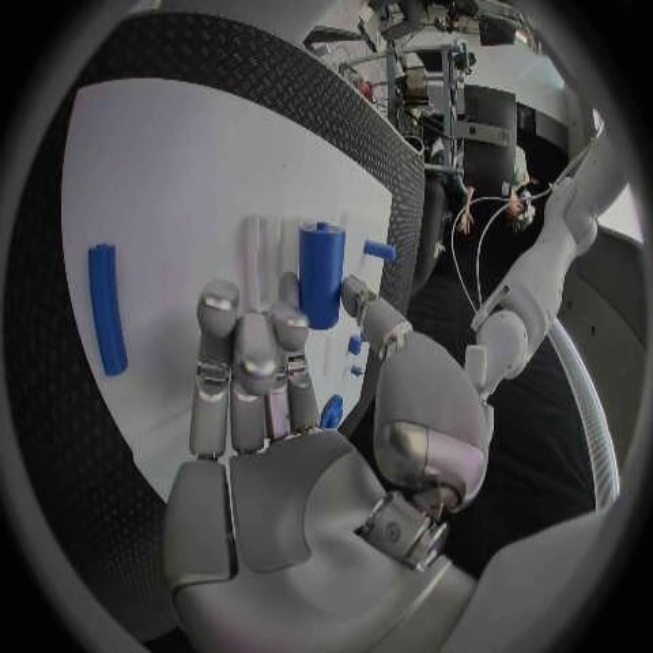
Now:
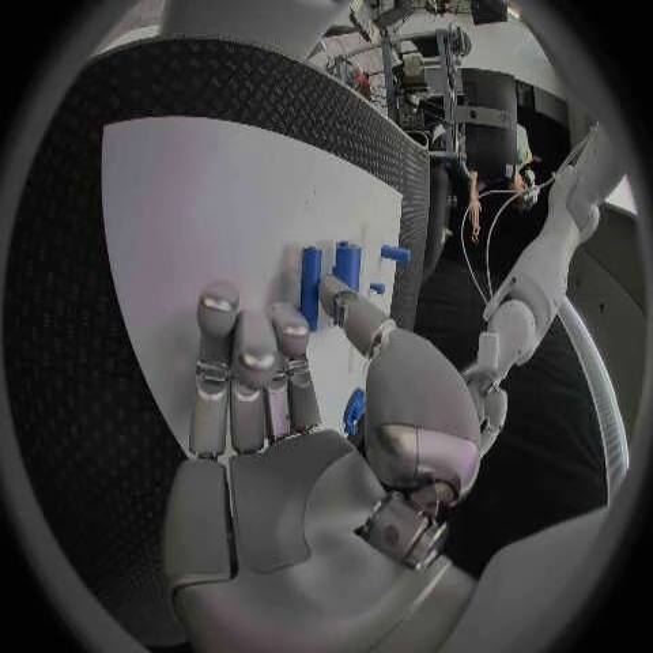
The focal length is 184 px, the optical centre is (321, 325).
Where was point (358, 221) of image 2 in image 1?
[343, 209]
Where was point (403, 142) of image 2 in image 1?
[397, 142]
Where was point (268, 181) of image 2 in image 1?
[244, 149]
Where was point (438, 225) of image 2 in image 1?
[432, 239]
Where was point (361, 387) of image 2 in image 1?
[341, 389]
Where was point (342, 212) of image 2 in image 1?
[325, 196]
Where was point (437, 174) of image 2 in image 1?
[433, 188]
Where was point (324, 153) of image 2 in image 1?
[309, 132]
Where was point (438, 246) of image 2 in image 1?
[431, 260]
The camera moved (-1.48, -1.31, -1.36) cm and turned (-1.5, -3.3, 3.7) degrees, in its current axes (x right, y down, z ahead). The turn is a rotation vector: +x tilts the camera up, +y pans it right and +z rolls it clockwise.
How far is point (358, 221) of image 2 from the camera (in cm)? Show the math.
Same point in image 1: (343, 209)
Lens distortion: too large to triangulate
Depth by eye ≈ 19.9 cm
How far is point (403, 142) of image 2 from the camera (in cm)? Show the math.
Same point in image 1: (397, 142)
Lens distortion: too large to triangulate
Depth by eye ≈ 26.4 cm
